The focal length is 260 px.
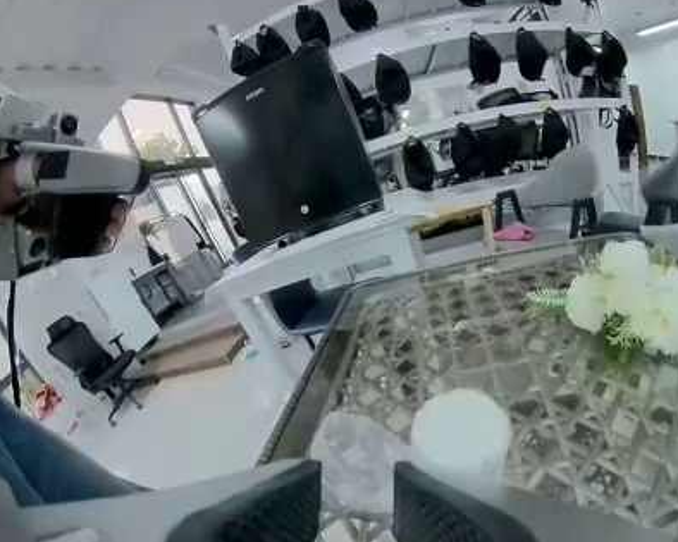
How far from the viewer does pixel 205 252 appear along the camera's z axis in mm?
4264

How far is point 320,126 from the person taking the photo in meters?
0.665

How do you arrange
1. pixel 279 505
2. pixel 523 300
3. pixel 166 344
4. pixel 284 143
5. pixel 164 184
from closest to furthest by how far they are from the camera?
pixel 279 505, pixel 523 300, pixel 284 143, pixel 166 344, pixel 164 184

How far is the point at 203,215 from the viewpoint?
5.207m

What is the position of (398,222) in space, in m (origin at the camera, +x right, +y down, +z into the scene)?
(0.124, -0.104, 0.548)

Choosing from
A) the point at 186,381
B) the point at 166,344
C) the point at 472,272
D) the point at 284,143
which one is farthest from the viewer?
the point at 166,344

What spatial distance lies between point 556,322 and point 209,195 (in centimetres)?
623.5

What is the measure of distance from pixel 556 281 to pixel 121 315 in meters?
3.715

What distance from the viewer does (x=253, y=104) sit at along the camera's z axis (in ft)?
2.180

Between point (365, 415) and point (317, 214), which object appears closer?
point (365, 415)

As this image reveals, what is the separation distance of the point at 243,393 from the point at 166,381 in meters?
1.273

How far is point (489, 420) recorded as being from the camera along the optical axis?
0.355 ft

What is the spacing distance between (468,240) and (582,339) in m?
1.883

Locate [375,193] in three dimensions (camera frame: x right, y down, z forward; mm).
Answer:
(98, -213, 712)

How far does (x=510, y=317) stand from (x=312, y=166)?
60.8cm

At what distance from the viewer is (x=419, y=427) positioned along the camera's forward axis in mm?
123

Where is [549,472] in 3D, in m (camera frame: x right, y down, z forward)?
(0.162, 0.144, 0.120)

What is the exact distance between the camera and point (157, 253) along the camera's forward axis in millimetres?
3803

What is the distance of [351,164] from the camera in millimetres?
691

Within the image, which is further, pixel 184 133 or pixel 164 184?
pixel 184 133

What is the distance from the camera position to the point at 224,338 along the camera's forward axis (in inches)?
86.40

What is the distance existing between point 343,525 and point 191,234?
5.016 meters

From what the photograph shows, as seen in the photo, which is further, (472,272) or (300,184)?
(300,184)
